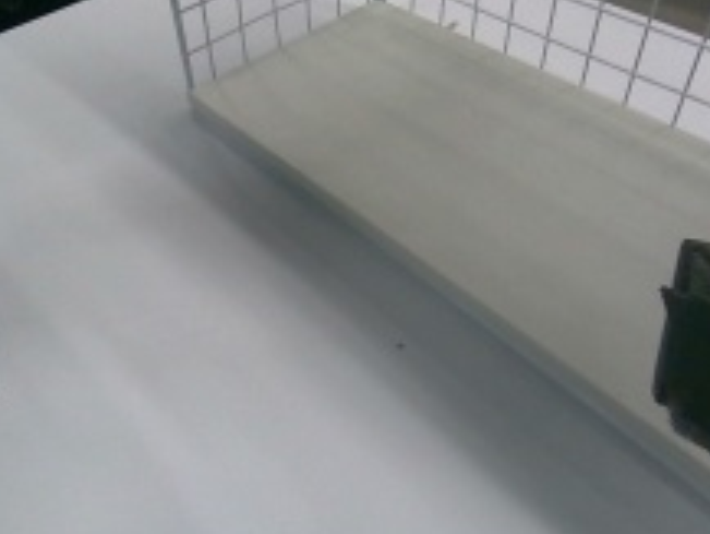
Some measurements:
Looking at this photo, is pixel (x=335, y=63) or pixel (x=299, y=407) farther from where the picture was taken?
pixel (x=335, y=63)
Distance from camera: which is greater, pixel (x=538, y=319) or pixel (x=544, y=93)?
pixel (x=544, y=93)
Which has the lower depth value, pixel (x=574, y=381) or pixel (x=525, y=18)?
pixel (x=574, y=381)
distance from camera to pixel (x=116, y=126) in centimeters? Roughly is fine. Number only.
40
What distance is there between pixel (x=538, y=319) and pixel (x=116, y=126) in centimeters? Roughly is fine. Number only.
26
